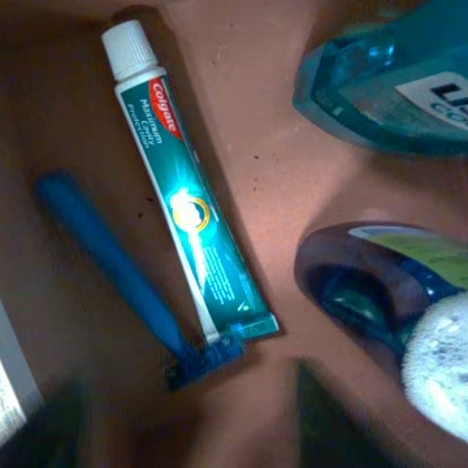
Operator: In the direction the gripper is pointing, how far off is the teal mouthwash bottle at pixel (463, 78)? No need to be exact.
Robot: 1 in
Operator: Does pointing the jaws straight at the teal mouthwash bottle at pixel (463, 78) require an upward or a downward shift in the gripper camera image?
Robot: Up
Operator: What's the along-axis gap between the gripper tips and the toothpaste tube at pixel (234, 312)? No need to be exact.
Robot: 3 in
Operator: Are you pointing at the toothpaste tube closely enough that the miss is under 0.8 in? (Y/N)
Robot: N
